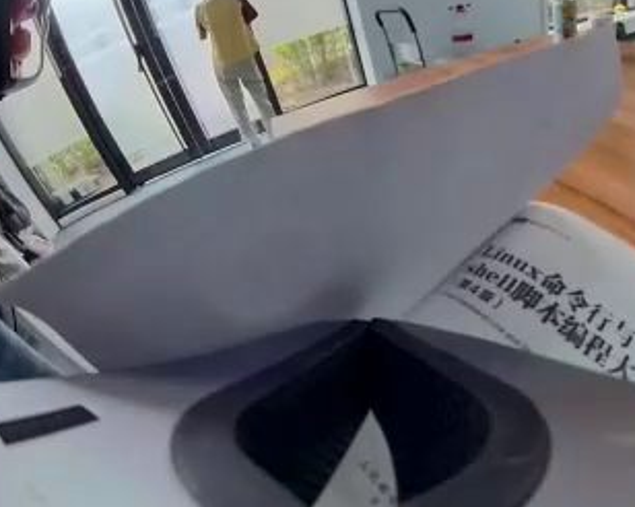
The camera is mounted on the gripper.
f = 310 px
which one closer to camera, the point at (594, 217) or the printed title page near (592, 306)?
The printed title page near (592, 306) is nearer the lens.
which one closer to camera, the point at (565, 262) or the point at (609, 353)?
The point at (609, 353) is nearer the lens.
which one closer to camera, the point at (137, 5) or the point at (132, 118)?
The point at (137, 5) is nearer the lens.
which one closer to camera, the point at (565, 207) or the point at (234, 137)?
The point at (565, 207) is nearer the lens.
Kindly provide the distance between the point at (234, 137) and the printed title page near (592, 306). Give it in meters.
About 3.087 m apart.
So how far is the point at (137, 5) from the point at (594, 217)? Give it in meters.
They're about 3.165 m apart.
